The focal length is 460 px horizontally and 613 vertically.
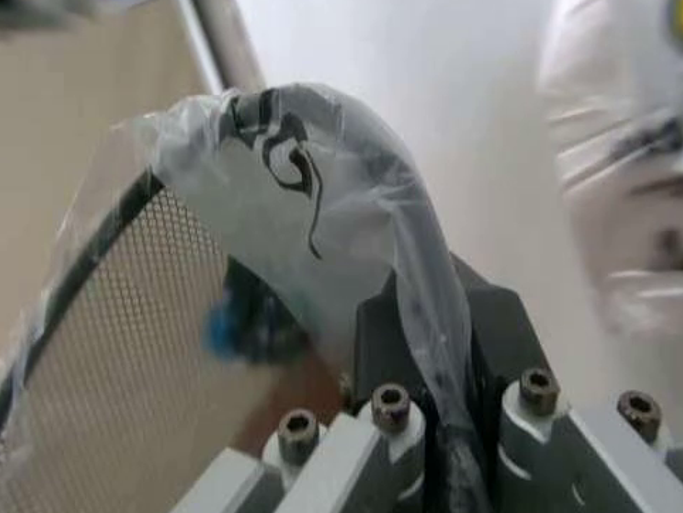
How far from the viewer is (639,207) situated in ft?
1.112

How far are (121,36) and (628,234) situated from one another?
6.945ft

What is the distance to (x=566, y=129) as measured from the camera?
1.242ft

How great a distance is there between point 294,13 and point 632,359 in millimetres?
631

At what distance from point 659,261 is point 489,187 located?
22.4cm

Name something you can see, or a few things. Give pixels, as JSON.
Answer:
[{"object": "mesh", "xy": [112, 362]}]

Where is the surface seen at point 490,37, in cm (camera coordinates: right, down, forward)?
(15.8, -17.3, 48.0)

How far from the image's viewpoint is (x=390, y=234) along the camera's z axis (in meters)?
0.118

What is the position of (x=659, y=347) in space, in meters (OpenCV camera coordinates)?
(0.307, 0.066, 0.418)

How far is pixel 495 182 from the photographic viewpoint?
535mm

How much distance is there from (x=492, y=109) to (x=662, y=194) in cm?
21.6

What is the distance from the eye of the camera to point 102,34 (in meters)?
1.970

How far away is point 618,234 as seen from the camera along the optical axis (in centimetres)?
36.2

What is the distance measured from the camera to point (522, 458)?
86 mm

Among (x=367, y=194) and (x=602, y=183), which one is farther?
(x=602, y=183)

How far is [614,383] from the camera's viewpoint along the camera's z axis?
0.473m

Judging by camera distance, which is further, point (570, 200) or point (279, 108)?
point (570, 200)

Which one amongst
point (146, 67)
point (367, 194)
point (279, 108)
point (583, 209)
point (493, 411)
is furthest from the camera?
point (146, 67)
